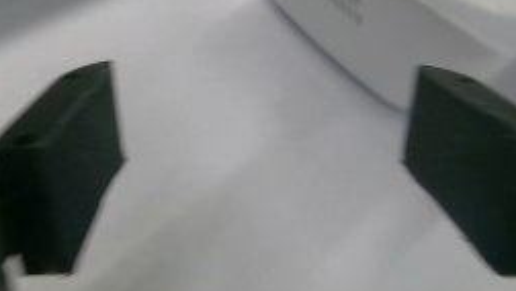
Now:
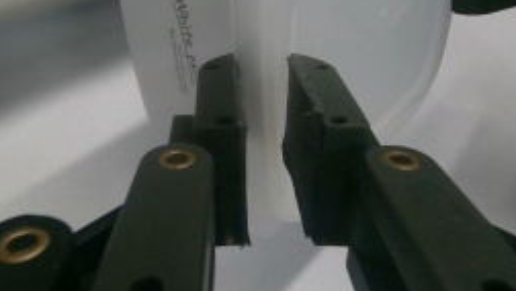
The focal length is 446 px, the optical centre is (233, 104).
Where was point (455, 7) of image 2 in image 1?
moved
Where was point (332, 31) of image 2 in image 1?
out of view
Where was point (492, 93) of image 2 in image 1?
out of view
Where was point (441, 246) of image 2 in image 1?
on the gripper
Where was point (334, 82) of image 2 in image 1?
on the gripper
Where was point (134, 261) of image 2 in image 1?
on the gripper
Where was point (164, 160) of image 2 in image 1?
on the gripper
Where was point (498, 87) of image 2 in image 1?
out of view
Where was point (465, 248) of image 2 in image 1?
on the gripper
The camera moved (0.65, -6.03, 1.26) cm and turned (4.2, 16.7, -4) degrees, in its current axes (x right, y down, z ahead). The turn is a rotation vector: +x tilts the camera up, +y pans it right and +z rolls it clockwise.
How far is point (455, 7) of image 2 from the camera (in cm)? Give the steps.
Same point in image 1: it moved, so can't triangulate
Depth by eye: about 17.7 cm
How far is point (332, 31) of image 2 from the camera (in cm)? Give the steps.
Same point in image 1: out of view, so can't triangulate
Depth by eye: about 15.7 cm
